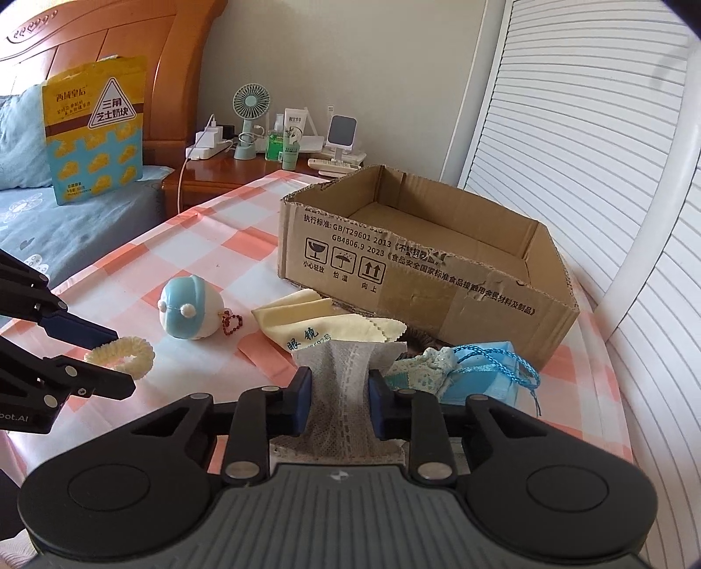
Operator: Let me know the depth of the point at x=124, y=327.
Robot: around 22.3 centimeters
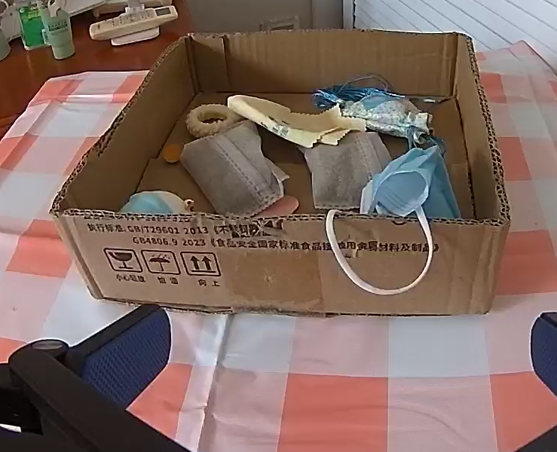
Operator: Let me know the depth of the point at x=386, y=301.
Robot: around 31.4 centimeters
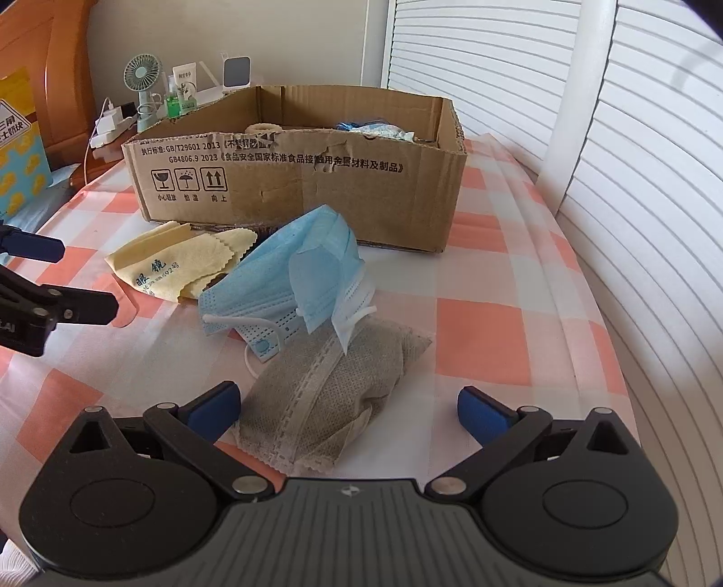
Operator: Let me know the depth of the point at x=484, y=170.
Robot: around 35.0 centimeters
